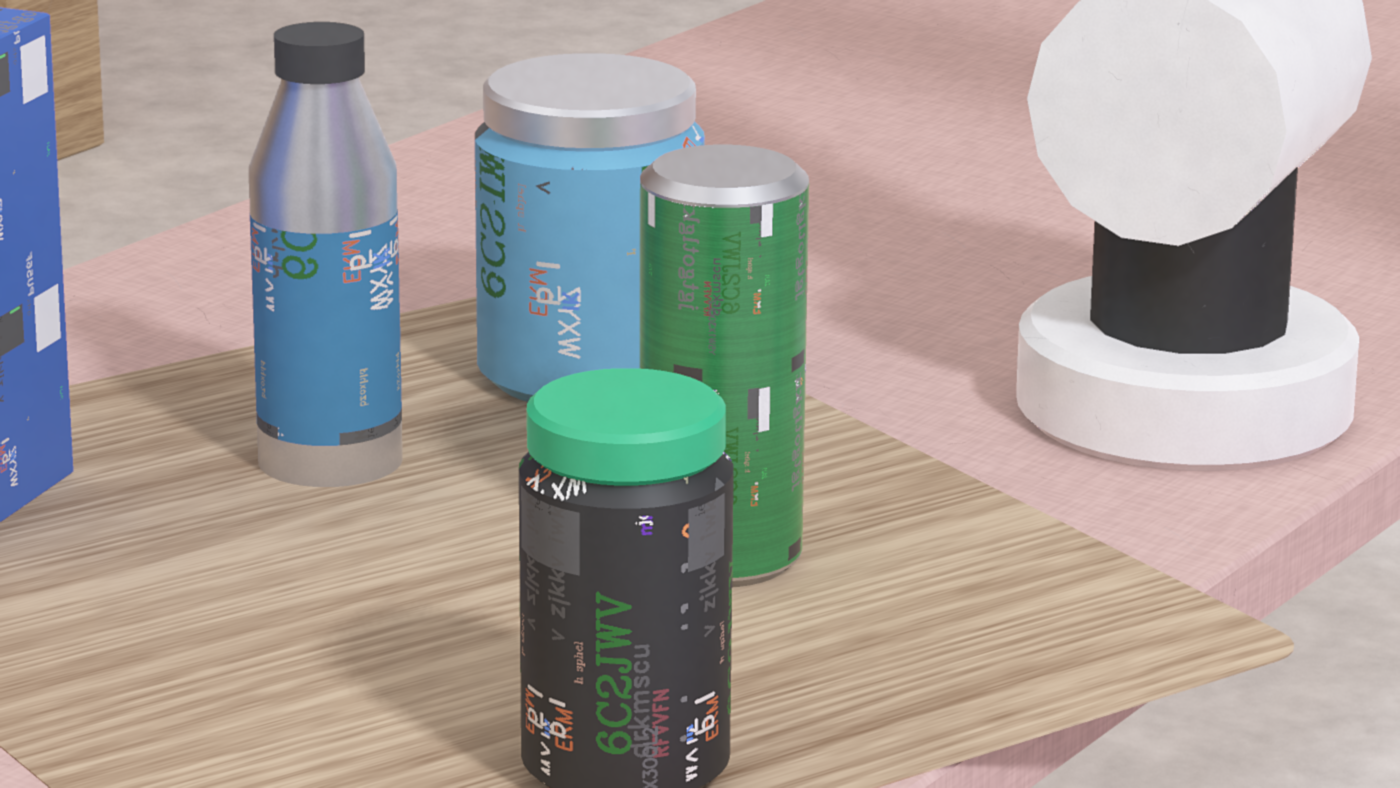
Question: What's the range from the camera to the jar at pixel x=567, y=210? Answer in metres. Answer in JSON.
Answer: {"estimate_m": 1.38}

Question: is the bottle at pixel x=325, y=269 further away than 3m from cam
Answer in JSON.
Answer: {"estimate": false}

Question: Which object, the surface at x=818, y=270 or the can at pixel x=735, y=323, has more distance to the camera? Answer in JSON.
Answer: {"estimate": "surface at x=818, y=270"}

Question: the depth at the surface at x=104, y=623? Answer in metres. Answer in JSON.
Answer: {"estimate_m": 1.24}

